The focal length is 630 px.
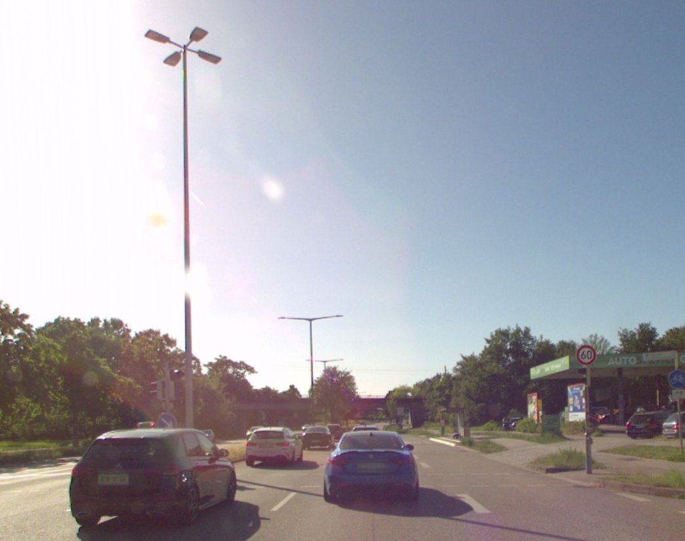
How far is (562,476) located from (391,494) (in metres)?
8.54

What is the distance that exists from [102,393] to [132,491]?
168 ft

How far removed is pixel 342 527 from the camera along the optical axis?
347 inches

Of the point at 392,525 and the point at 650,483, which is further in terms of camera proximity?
the point at 650,483

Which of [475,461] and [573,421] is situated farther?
[573,421]

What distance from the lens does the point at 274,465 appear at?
23247mm

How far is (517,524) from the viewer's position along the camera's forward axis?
29.3 ft

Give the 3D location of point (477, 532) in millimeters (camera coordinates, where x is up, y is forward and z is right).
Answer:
(-3570, 8248, 1889)

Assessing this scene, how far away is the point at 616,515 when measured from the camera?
9.54 meters

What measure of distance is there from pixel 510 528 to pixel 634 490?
575 centimetres

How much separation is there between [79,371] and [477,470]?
42.4m

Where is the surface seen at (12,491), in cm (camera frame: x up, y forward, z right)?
(-583, 1653, -893)

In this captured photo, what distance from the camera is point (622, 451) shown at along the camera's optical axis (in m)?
23.7

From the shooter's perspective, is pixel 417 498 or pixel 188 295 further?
pixel 188 295

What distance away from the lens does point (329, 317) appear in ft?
207

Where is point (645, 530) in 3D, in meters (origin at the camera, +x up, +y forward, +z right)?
(-3.51, 8.09, 4.22)

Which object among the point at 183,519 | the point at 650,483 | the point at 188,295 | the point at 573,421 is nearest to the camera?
the point at 183,519

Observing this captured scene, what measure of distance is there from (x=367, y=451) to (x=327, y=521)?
1.80 m

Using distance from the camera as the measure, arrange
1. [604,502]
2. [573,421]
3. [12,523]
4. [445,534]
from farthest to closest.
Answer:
1. [573,421]
2. [604,502]
3. [12,523]
4. [445,534]

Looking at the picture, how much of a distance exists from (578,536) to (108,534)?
21.8 feet

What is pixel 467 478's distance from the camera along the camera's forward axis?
16.9 meters

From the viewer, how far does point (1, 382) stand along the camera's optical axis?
44.7 meters

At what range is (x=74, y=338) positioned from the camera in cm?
5338
